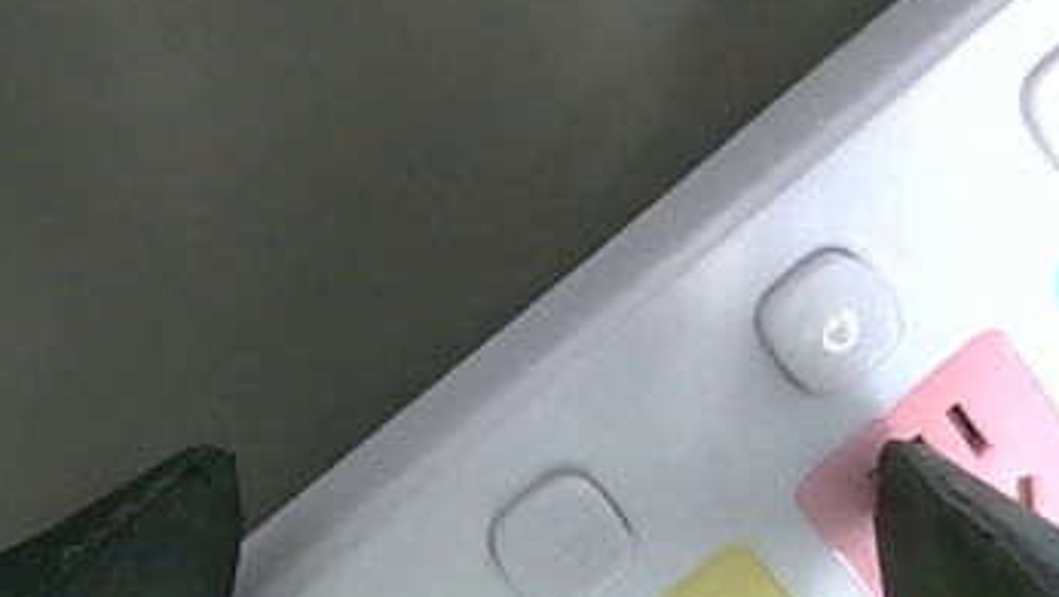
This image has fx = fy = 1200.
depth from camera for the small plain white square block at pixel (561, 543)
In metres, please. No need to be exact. Looks like 0.14 m.
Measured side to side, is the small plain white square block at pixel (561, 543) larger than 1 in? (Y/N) N
